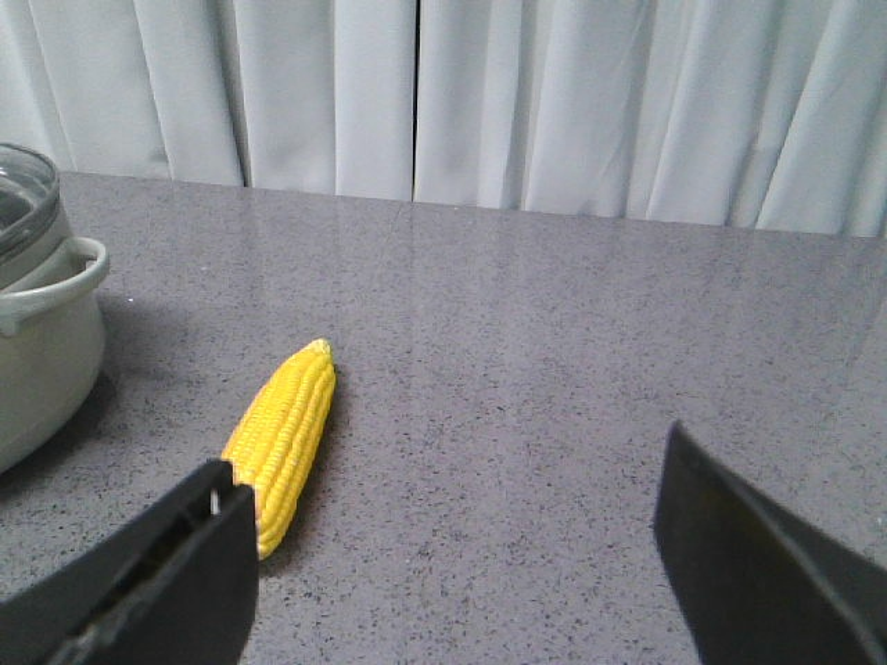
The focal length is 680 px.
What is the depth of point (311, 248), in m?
0.676
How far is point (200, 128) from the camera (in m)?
0.768
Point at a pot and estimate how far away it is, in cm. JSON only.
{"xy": [50, 269], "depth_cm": 37.8}
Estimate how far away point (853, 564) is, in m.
0.077
